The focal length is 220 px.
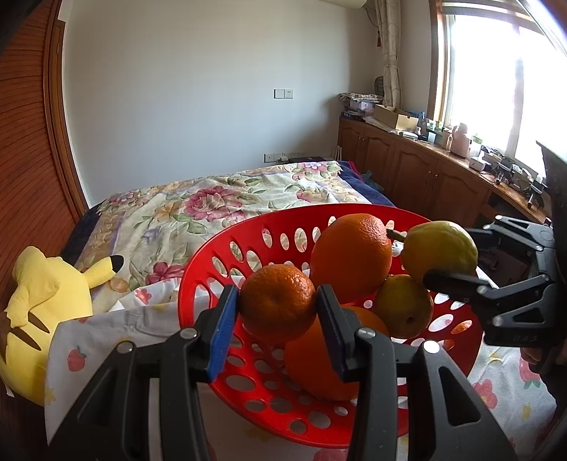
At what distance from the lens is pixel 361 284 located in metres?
0.182

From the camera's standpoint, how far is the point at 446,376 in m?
0.049

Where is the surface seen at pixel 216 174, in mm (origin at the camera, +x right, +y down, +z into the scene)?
(-605, -509, 1903)

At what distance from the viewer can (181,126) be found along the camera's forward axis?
1.544m

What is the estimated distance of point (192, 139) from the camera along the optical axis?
5.402ft

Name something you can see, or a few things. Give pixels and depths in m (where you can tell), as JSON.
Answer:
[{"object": "small orange", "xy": [278, 305], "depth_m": 0.107}, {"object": "floral quilt", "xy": [216, 206], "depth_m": 0.934}, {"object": "yellow-green fruit", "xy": [405, 306], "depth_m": 0.154}, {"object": "red perforated basket", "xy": [224, 268], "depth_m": 0.194}, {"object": "yellow plush toy", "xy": [38, 312]}]

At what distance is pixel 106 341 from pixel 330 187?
1.093 metres

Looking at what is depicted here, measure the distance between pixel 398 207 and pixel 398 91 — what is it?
1.068 meters

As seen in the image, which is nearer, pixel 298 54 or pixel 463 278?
pixel 463 278

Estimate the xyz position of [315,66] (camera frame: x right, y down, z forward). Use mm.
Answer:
(293, -1453, 1579)

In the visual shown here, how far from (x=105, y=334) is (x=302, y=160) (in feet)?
6.751

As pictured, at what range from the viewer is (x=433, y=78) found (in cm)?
115.7

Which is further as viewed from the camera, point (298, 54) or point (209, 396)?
point (298, 54)

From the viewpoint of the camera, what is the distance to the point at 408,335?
15.4 centimetres

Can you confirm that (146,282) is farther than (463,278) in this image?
Yes

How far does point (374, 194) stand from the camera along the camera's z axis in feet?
3.588

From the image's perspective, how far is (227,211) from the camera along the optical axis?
35.66 inches

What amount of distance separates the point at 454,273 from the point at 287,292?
12.1 cm
